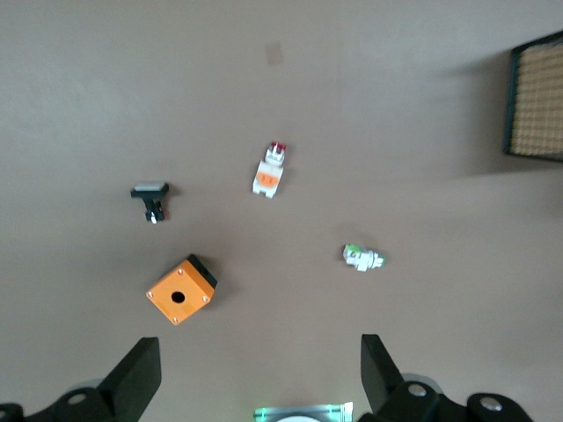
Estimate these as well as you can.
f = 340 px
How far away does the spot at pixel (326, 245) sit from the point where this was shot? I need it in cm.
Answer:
57.6 cm.
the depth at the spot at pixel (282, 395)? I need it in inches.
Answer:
About 25.9 in.
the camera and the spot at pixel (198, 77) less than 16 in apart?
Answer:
no
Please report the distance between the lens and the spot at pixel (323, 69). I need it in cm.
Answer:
It's roughly 50.4 cm from the lens.
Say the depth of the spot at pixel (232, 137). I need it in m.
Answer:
That's 0.531 m.
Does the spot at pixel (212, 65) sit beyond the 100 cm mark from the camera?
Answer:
no
